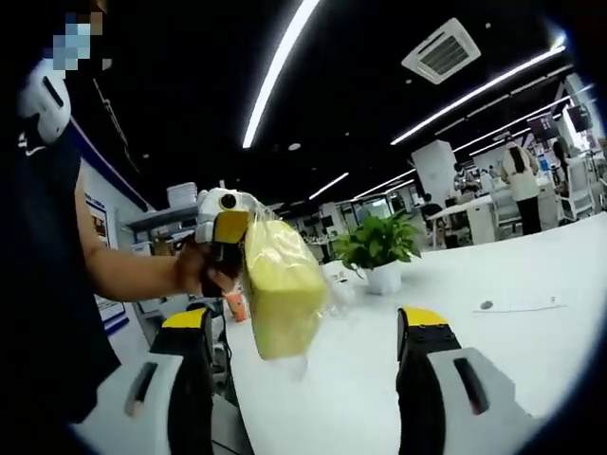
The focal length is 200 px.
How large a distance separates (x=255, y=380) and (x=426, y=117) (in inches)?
170.58

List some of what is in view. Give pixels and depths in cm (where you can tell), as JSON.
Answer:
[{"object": "white table", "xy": [531, 313]}, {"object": "bagged yellow silicone block", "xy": [280, 288], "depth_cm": 9.4}]

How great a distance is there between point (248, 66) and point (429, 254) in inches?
88.06

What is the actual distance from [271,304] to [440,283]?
753mm

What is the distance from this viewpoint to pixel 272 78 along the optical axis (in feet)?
5.186

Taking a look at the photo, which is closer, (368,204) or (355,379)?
(355,379)

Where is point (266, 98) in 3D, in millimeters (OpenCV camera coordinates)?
(-427, -1387, 1855)

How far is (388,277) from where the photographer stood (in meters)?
0.715

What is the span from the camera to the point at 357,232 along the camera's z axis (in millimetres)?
755

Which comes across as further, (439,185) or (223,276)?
(439,185)

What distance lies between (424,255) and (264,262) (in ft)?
3.925

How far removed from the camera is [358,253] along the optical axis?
76.1 cm

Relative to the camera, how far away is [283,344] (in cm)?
10.9

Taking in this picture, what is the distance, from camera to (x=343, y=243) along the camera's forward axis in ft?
2.677

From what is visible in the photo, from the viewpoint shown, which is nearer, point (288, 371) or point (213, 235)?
point (213, 235)

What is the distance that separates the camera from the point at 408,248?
71.3 centimetres

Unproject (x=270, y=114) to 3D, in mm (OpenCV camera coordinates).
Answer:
(-462, -1493, 2395)

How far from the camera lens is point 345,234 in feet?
2.682
